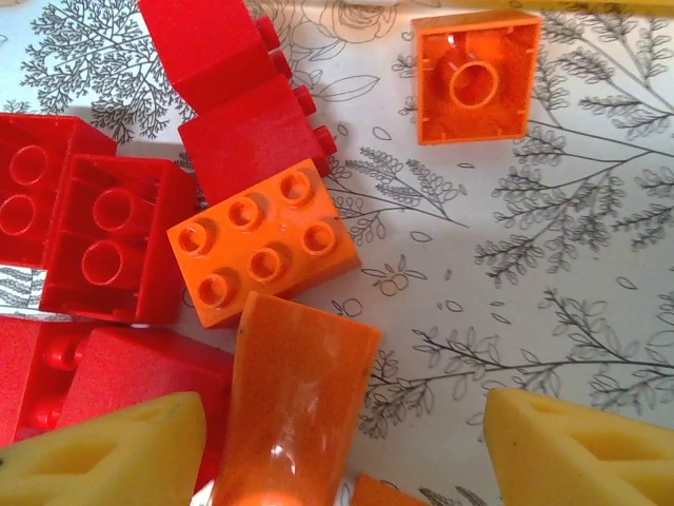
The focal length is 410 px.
Find the depth of the orange six-stud brick seen at column 263, row 242. (Unit: metres)
0.114 metres
Taking depth into account, what's the distance between the spot at pixel column 652, row 346 and the spot at pixel column 207, row 372 (metres)?
0.122 metres
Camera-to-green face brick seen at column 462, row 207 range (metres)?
I don't see a green face brick.
Taking 0.17 metres as the threshold, is the upturned orange brick seen at column 474, row 76 beyond it from the camera?
nope
how far away is the spot at pixel column 524, row 156 from the camera in this shot
(Unit: metres)
0.130 metres
